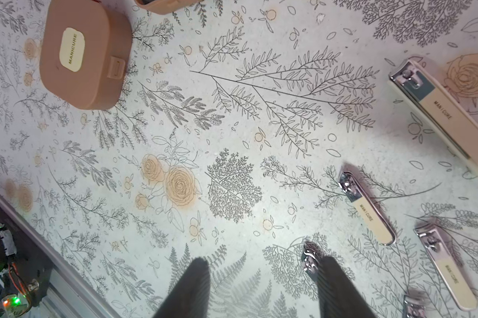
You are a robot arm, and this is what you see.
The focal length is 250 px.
Input: Which way do you shift the gripper sideways to narrow the gap between it and the nail clipper at [310, 261]?
Output: right
Input: So if the arm pushes the gripper 0.03 meters forward, do the fingertips end up past the nail clipper at [310, 261] or not?
Output: no
